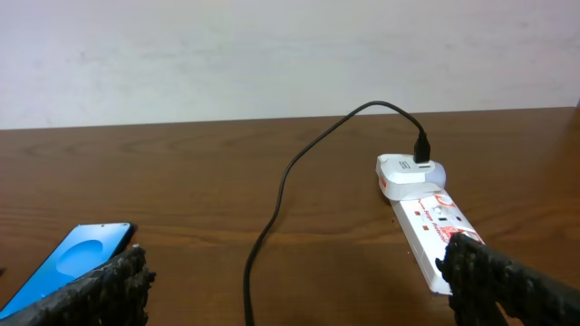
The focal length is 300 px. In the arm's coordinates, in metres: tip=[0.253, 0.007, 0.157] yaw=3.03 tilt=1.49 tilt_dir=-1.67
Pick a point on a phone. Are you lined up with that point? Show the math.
Phone: pixel (95, 241)
Going straight down, the gripper lands: below the image
Error right in the image: about -0.228 m
Error up in the image: about 0.179 m
Image right, in the arm's axes = (cos(yaw), sin(yaw)) = (cos(3.03), sin(3.03)) = (-0.994, 0.111)
Image up, in the arm's axes = (-sin(yaw), cos(yaw)) = (-0.111, -0.994)
Move = error right * image right + error up * image up = -0.228 * (-0.994, 0.111) + 0.179 * (-0.111, -0.994) = (0.207, -0.203) m
Target = tip + move = (0.253, 0.007) + (0.207, -0.203) = (0.460, -0.196) m
Distance to move = sqrt(0.207^2 + (-0.203)^2) = 0.290 m
Lined up (within 0.02 m)? 0.290 >= 0.02, so no
